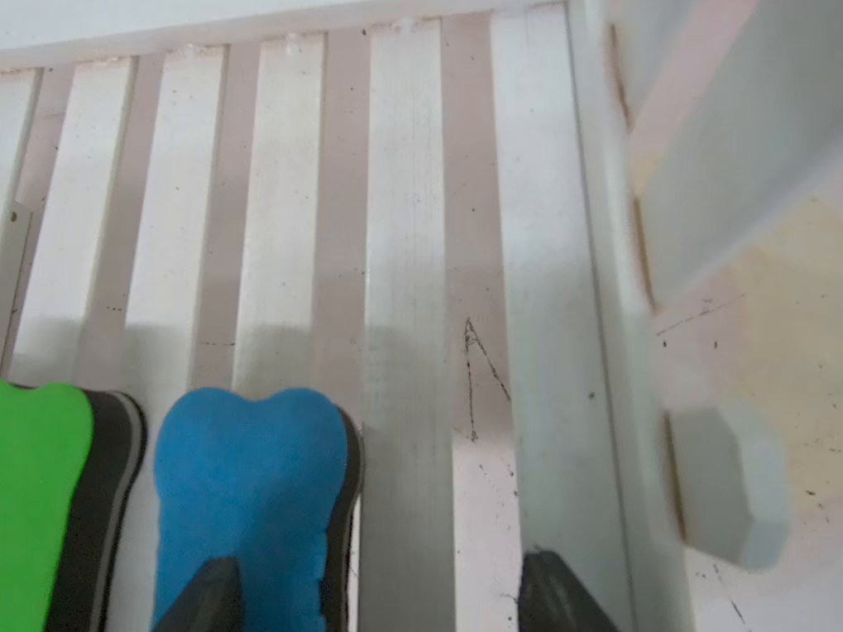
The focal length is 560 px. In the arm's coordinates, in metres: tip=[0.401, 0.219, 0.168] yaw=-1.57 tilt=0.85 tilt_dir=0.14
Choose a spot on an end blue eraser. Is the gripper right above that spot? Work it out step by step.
End blue eraser: at (243, 468)
Where the gripper would land: (391, 574)
Offset right in the picture ≈ -0.022 m
Offset up in the picture ≈ 0.017 m
Picture right, in the arm's axes = (cos(yaw), sin(yaw)) = (cos(-1.57), sin(-1.57)) = (0.001, -1.000)
Picture up, in the arm's axes = (-sin(yaw), cos(yaw)) = (1.000, 0.001)
Move = offset right × picture right + offset up × picture up = -0.022 × (0.001, -1.000) + 0.017 × (1.000, 0.001) = (0.017, 0.022) m
Goal = tip + move = (0.401, 0.219) + (0.017, 0.022) = (0.418, 0.241) m
Length of the move = √(0.017² + 0.022²) = 0.028 m
Lined up (within 0.02 m)? 0.028 ≥ 0.02, so no
